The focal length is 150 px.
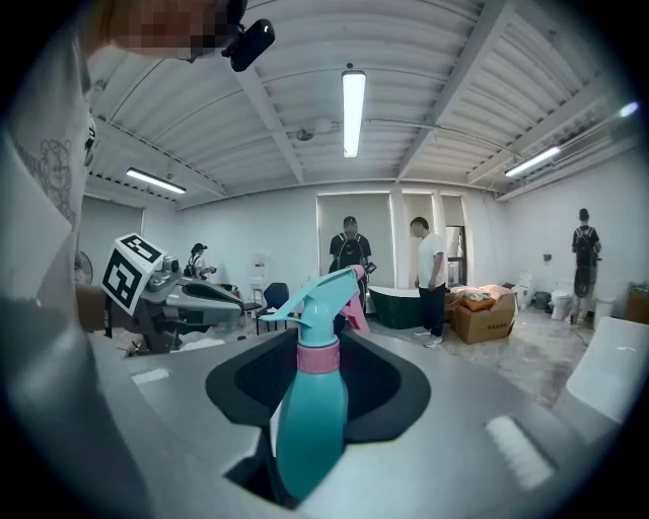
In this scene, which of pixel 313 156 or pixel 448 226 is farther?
pixel 448 226

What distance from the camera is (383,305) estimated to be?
7.558 ft

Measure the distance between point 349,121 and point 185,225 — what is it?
4.50 meters

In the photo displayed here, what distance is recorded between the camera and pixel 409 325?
6.988 feet

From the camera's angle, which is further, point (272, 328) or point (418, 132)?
point (272, 328)

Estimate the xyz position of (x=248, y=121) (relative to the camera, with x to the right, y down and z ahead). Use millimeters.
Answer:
(-902, -1598, 1351)

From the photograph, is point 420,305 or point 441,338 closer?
point 441,338

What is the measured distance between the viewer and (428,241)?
5.392ft

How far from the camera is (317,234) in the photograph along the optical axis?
2952 millimetres

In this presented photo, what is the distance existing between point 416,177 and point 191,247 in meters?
5.41

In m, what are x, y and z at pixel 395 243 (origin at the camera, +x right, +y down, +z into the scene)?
(1.373, -0.231, 2.804)

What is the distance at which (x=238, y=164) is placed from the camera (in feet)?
7.21

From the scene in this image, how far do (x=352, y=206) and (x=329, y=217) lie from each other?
53.1 cm

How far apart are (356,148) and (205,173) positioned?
2705 millimetres

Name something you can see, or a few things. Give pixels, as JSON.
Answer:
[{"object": "teal spray bottle", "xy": [310, 412]}]

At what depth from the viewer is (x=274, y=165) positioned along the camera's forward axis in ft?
7.87

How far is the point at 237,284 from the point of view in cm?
304.5

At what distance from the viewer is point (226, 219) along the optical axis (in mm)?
3115
